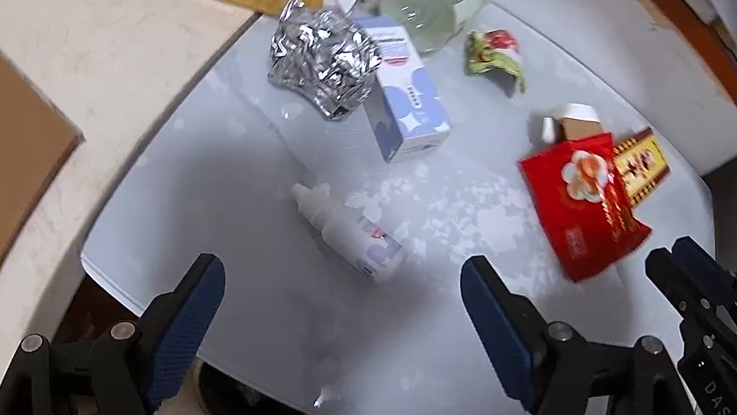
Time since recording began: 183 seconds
Report the depth value at the small green wrapper located at column 495, row 53. (Unit: meters) A rough figure will do. Just the number.
0.26
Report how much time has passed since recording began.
183 seconds
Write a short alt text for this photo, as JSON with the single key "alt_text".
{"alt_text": "A black gripper above a pale table with a small white bottle, a box, crumpled foil and a red packet"}
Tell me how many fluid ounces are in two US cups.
There are 16 US fluid ounces in two US cups.
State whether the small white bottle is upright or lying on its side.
lying on its side
What's the grasp width for the small white dropper bottle located at column 354, row 235? (Unit: meters) A rough figure will do. Just the number.
0.03
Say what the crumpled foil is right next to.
The crumpled foil is right next to a white and blue box.
